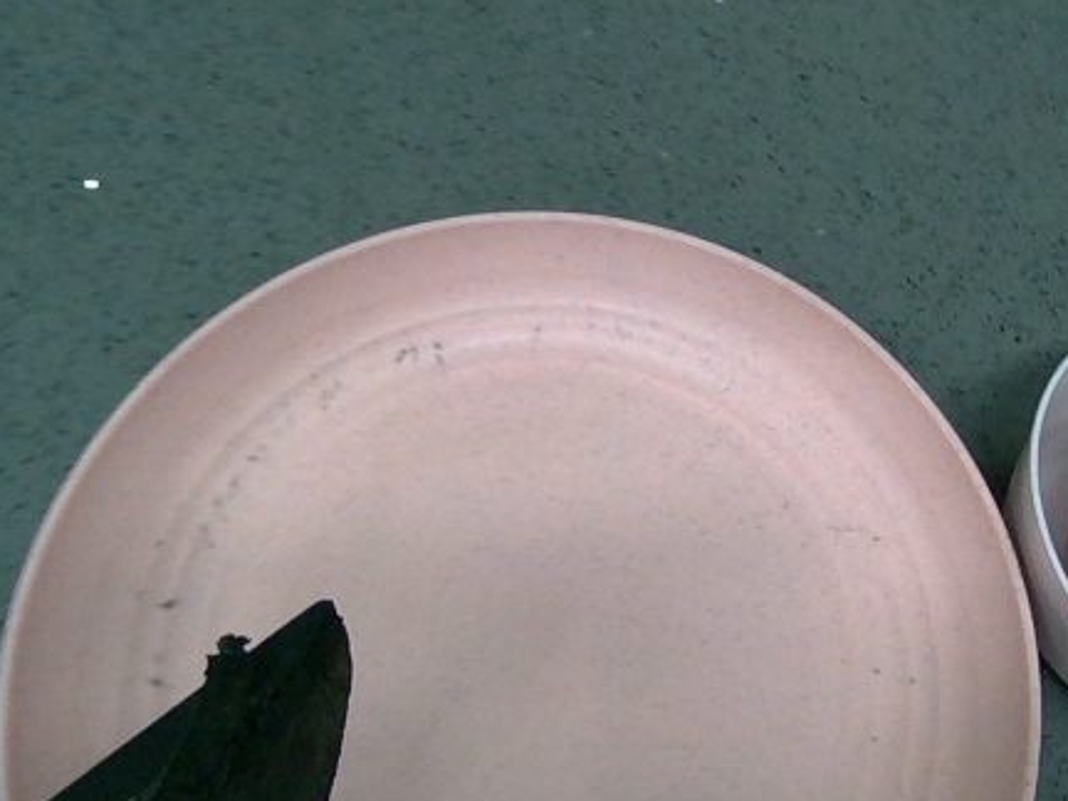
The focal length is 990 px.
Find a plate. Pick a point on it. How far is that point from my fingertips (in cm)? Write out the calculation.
Where the fingertips would meet: at (761, 644), depth: about 10.2 cm
Plate: at (658, 555), depth: about 25.1 cm
Forward = object depth - fingertip depth = 25.1 - 10.2 = 14.9 cm
Right of the fingertips: about -1.1 cm
Down from the fingertips: about 0.4 cm
Total distance = sqrt(forward^2 + right^2 + down^2) = sqrt(14.9^2 + (-1.1)^2 + 0.4^2) = 14.9 cm
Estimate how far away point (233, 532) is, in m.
0.239
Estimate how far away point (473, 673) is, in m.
0.232
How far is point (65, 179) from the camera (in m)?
0.288
